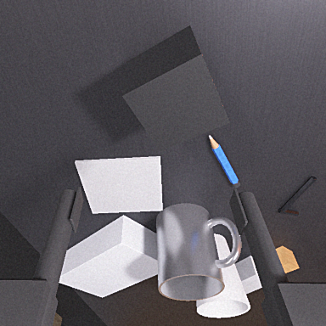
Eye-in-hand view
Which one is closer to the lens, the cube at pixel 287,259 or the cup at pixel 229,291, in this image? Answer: the cup
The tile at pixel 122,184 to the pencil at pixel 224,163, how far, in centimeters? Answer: about 13.0 centimeters
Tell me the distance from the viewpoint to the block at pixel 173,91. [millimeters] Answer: about 190 millimeters
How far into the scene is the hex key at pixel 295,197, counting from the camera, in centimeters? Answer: about 37.0 centimeters
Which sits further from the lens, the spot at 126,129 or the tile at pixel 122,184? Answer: the tile at pixel 122,184
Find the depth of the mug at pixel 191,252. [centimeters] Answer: about 32.4 centimeters
